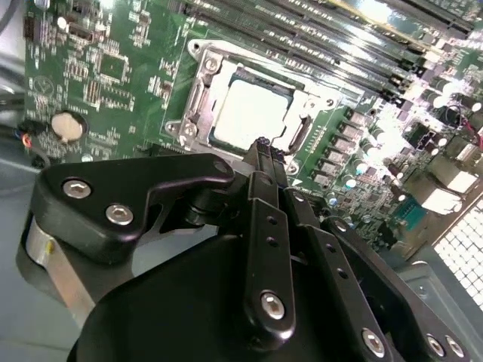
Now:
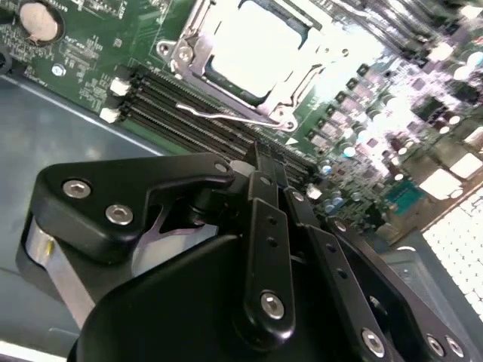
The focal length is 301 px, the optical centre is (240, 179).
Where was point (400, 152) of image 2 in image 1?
[398, 177]
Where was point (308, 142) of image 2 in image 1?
[312, 181]
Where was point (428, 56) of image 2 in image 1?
[404, 96]
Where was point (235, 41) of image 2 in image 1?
[230, 113]
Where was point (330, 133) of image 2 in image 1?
[330, 171]
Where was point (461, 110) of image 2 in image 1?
[447, 130]
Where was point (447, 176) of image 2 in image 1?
[445, 193]
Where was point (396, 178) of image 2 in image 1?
[400, 199]
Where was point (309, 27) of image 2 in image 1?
[293, 90]
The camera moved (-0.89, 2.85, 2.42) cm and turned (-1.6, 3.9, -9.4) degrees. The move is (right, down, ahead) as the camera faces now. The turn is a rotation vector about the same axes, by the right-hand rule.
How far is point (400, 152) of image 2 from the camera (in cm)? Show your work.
Same point in image 1: (398, 177)
Lens distortion: small
Corrected for the turn = (398, 177) rotated by (1.6, -3.9, 9.4) degrees = (372, 192)
Parallax in y = 192 - 152 = 40 px
Pixels from centre = 192 - 179 = 13 px
Depth = (focal length * move down - pixels from centre * move ahead) / parallax = (301 * 2.85 - 13 * 2.42) / 40 = (857.85 - 31.46) / 40 = 826.39 / 40 = 20.7 cm
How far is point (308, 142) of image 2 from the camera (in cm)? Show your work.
Same point in image 1: (312, 181)
Lens distortion: small
Corrected for the turn = (312, 181) rotated by (1.6, -3.9, 9.4) degrees = (290, 183)
Parallax in y = 183 - 142 = 41 px
Pixels from centre = 183 - 179 = 4 px
Depth = (focal length * move down - pixels from centre * move ahead) / parallax = (301 * 2.85 - 4 * 2.42) / 41 = (857.85 - 9.68) / 41 = 848.17 / 41 = 20.7 cm
